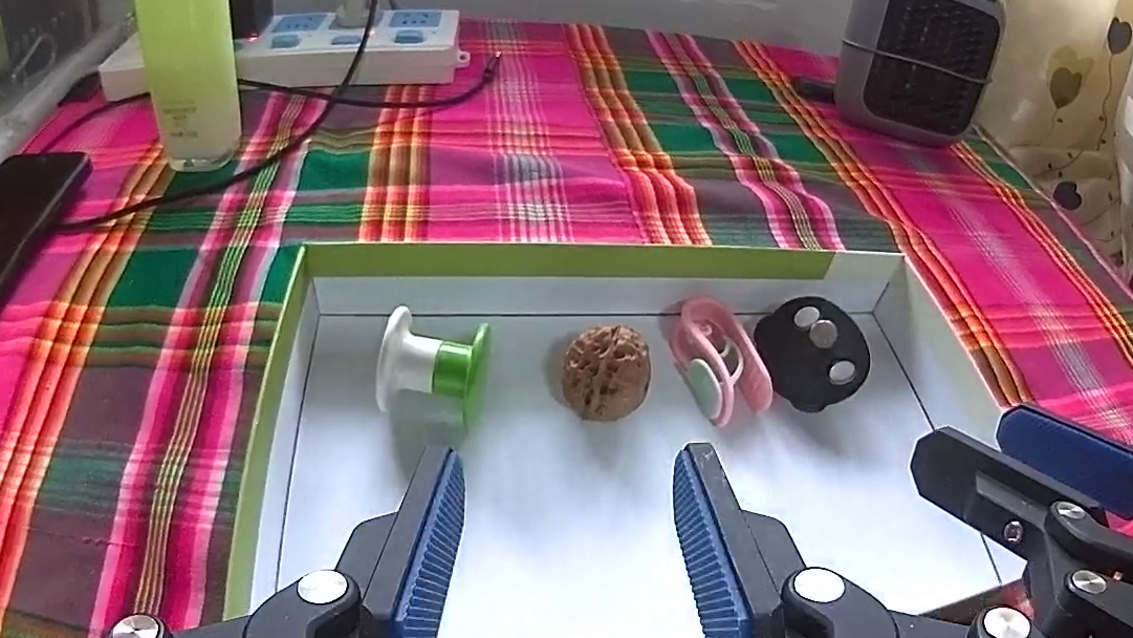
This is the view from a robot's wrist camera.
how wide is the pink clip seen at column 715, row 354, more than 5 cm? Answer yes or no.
No
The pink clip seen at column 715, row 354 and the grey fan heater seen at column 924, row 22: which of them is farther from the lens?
The grey fan heater
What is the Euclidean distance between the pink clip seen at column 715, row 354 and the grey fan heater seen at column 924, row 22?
30.9 cm
